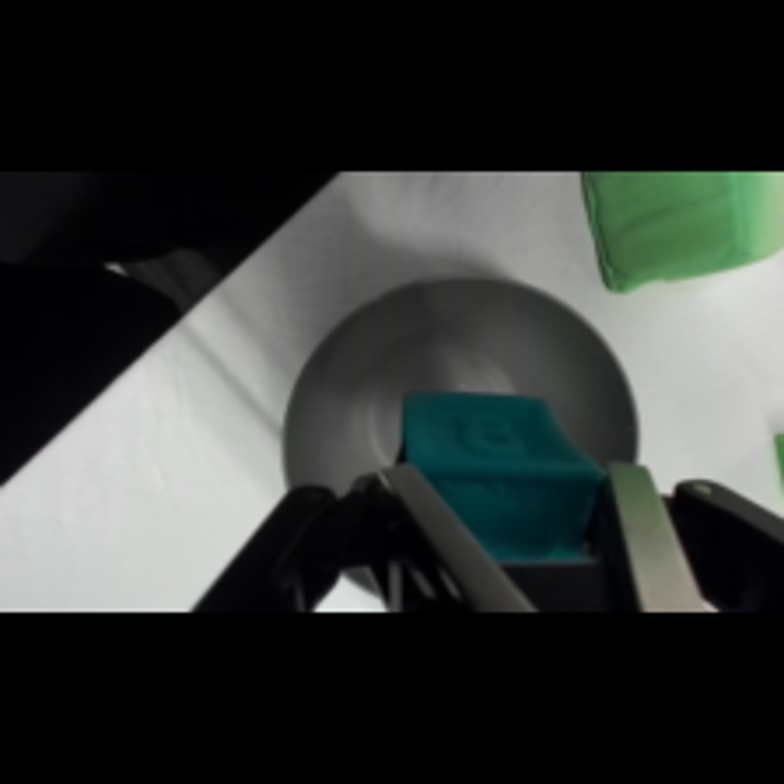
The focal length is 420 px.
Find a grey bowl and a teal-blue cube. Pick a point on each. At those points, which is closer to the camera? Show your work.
Grey bowl: pixel (344, 414), depth ≈ 25.5 cm
Teal-blue cube: pixel (505, 467), depth ≈ 11.5 cm
Compare the depths: 11.5 < 25.5
Closer to the camera: teal-blue cube
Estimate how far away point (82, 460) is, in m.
0.27
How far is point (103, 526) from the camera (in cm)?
28.4
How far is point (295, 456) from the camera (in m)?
0.21
